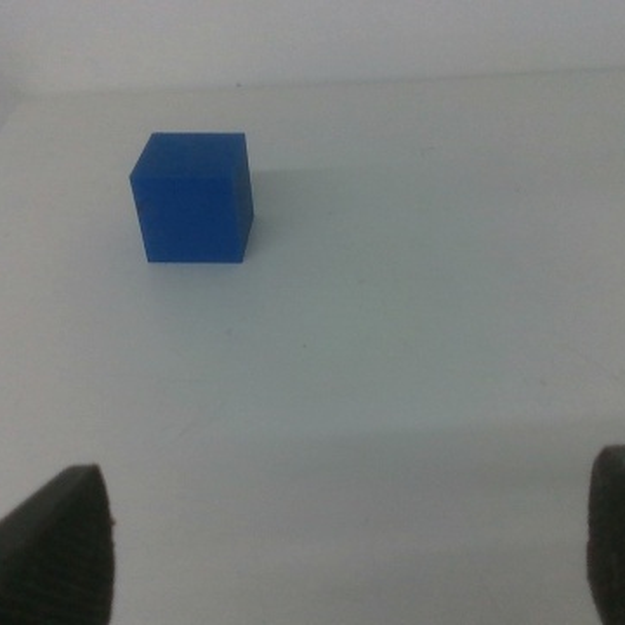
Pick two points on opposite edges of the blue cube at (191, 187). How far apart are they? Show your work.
Actual size ≈ 6.6 cm
Edge pixels: (191, 132), (191, 263)
Apparent size = 263 - 132 = 131 px
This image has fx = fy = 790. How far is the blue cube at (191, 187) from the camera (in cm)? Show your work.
Depth = focal length · actual size / apparent size = 790 · 6.6 / 131 = 39.8 cm
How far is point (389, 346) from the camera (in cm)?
34.3
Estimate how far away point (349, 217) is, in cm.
43.6
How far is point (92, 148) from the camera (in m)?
0.520
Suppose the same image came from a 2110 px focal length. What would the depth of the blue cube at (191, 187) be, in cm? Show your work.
Depth = focal length · actual size / apparent size = 2110 · 6.6 / 131 = 106.3 cm
